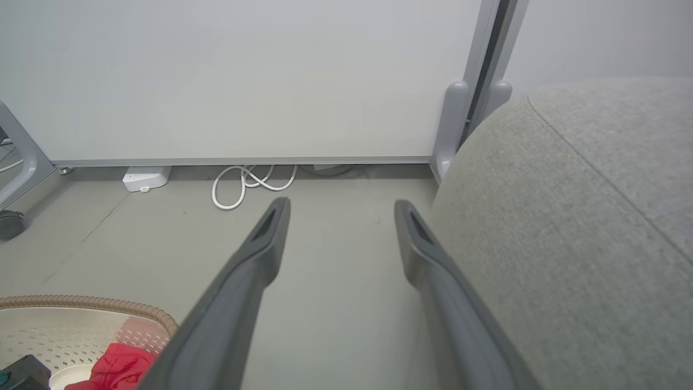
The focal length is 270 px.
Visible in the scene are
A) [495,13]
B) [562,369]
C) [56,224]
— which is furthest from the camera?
[56,224]

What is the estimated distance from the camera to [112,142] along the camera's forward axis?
578 millimetres

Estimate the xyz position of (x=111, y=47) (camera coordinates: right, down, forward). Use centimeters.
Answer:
(-40.7, -25.7, 44.6)

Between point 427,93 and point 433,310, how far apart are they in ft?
1.620

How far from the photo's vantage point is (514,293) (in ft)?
0.474

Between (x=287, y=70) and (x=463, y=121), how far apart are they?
355mm

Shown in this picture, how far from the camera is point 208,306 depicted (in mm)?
63

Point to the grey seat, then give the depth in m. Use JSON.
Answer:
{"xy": [568, 216], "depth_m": 0.128}

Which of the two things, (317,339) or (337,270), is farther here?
(337,270)

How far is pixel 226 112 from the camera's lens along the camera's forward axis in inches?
20.70

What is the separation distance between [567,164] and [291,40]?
1.425ft

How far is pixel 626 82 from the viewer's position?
180 millimetres

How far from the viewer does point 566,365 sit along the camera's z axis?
10.6 centimetres

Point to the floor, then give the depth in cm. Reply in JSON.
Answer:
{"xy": [325, 260], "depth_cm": 48.5}

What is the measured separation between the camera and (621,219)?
0.358 ft

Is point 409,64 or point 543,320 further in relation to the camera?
point 409,64

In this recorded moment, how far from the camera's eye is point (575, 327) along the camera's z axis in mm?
108

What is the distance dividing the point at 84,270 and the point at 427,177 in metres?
0.737

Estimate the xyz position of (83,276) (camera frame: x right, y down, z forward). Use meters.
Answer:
(-0.478, 0.152, 0.467)
